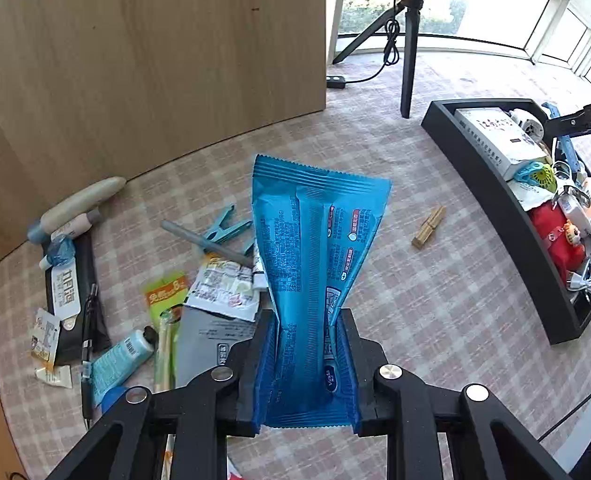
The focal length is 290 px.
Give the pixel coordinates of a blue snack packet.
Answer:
(312, 243)

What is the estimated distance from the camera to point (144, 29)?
191mm

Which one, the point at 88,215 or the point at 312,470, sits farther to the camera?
the point at 88,215

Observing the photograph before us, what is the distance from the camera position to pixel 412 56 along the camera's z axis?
325 millimetres

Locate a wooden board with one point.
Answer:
(124, 42)

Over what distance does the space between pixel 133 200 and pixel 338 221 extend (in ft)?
0.94

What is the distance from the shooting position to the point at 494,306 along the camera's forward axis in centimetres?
25.9

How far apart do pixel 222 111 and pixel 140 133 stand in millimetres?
102

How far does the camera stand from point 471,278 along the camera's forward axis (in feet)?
0.90

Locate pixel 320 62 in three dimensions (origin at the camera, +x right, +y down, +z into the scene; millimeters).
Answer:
(29, -223, 311)

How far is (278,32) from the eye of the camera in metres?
0.26

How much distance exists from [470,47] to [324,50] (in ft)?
1.80

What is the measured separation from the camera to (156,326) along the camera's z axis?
0.24m

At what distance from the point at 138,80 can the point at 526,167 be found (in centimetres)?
49.8

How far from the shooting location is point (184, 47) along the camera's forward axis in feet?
0.75

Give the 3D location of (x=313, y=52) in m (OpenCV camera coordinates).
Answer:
(0.019, -0.228, 0.296)

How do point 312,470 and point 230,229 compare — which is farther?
point 230,229

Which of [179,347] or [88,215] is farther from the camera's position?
[88,215]

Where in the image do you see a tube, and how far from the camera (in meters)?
(122,358), 0.218 meters

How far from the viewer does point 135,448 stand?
47 millimetres
